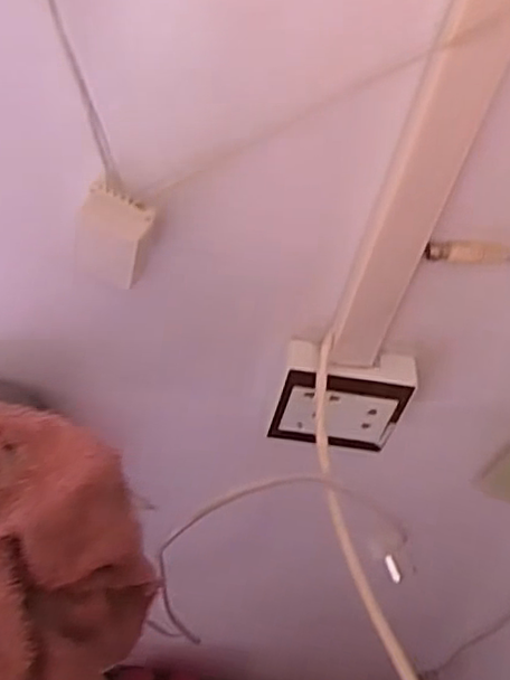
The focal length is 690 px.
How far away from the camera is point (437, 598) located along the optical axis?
0.799 m

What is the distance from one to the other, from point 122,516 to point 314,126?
0.678 ft

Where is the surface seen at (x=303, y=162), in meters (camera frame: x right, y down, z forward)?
(0.026, -0.096, 0.360)

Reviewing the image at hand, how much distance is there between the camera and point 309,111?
1.108 ft

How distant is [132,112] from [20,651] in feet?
0.774

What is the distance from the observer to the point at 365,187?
0.364 metres

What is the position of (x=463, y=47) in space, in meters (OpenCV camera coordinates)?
(0.090, -0.127, 0.288)

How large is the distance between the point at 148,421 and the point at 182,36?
30.6 centimetres

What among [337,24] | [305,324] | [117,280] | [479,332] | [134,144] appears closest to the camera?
[337,24]

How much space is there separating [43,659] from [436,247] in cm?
27.1

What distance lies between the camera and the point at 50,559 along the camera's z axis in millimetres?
265

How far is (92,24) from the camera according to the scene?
289mm

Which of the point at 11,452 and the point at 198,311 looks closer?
the point at 11,452

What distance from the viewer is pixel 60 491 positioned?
0.261m

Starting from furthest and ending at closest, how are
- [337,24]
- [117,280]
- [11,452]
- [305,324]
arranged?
[305,324] → [117,280] → [337,24] → [11,452]

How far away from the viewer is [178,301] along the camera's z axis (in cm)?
47.0

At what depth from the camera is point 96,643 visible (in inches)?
11.82

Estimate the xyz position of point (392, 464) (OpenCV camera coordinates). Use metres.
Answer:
(0.135, 0.120, 0.719)

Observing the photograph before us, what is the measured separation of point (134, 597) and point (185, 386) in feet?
0.718

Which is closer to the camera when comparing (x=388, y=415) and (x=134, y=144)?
(x=134, y=144)

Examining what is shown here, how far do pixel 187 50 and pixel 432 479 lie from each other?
532mm

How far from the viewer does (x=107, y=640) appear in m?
0.307

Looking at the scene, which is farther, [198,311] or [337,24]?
[198,311]
